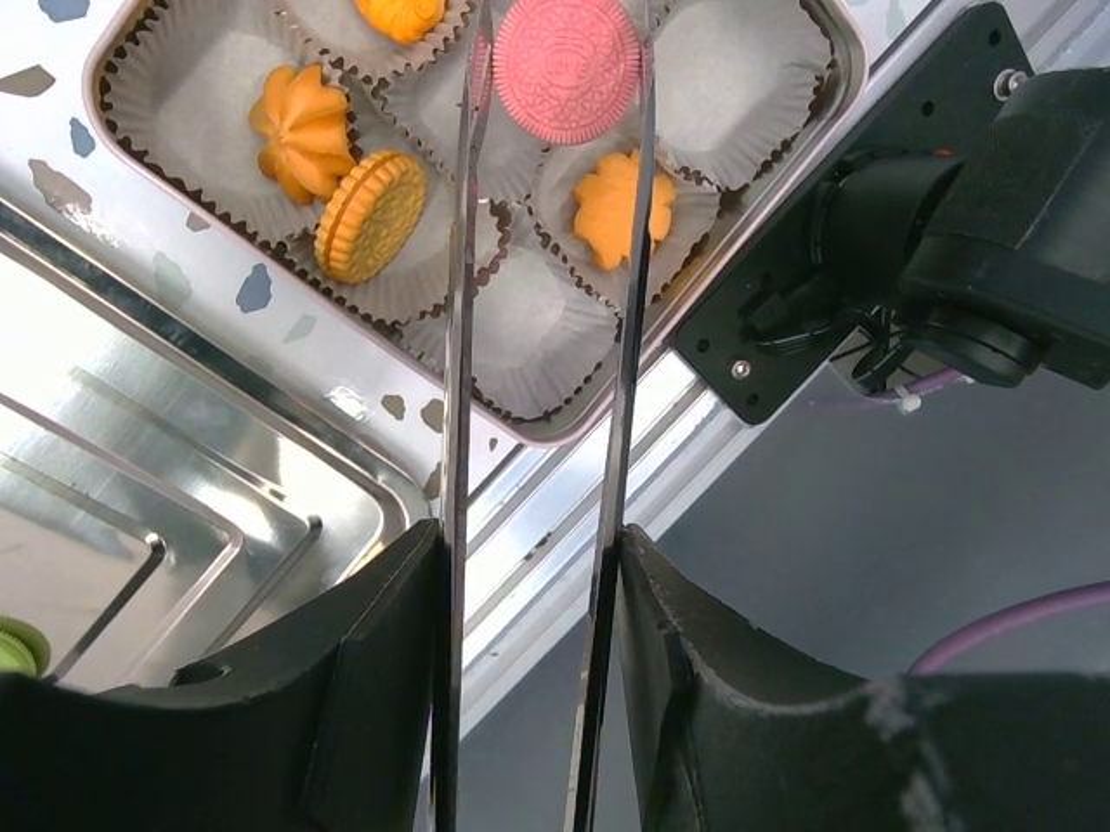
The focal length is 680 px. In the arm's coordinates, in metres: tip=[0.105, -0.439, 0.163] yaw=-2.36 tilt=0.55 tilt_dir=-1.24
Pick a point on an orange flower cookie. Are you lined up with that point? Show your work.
Orange flower cookie: at (299, 113)
Where the gripper would land: (449, 362)
Gap right in the image: about -0.046 m
Gap up in the image: about 0.092 m
Image right, in the arm's axes = (cos(yaw), sin(yaw)) = (cos(-2.36), sin(-2.36)) = (-0.710, -0.704)
Image up, in the arm's axes = (-sin(yaw), cos(yaw)) = (0.704, -0.710)
Move = gap right * image right + gap up * image up = -0.046 * (-0.710, -0.704) + 0.092 * (0.704, -0.710) = (0.097, -0.033) m
Goal = tip + move = (0.105, -0.439) + (0.097, -0.033) = (0.202, -0.472) m
Length of the move = sqrt(0.097^2 + (-0.033)^2) = 0.102 m
Lined up (within 0.02 m)? 0.102 >= 0.02, so no
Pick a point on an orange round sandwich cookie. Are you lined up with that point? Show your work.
Orange round sandwich cookie: at (372, 215)
Where the gripper would land: (449, 362)
Gap right in the image: about -0.026 m
Gap up in the image: about 0.061 m
Image right, in the arm's axes = (cos(yaw), sin(yaw)) = (cos(-2.36), sin(-2.36)) = (-0.710, -0.704)
Image up, in the arm's axes = (-sin(yaw), cos(yaw)) = (0.704, -0.710)
Move = gap right * image right + gap up * image up = -0.026 * (-0.710, -0.704) + 0.061 * (0.704, -0.710) = (0.061, -0.025) m
Goal = tip + move = (0.105, -0.439) + (0.061, -0.025) = (0.166, -0.464) m
Length of the move = sqrt(0.061^2 + (-0.025)^2) = 0.066 m
Lined up (within 0.02 m)? 0.066 >= 0.02, so no
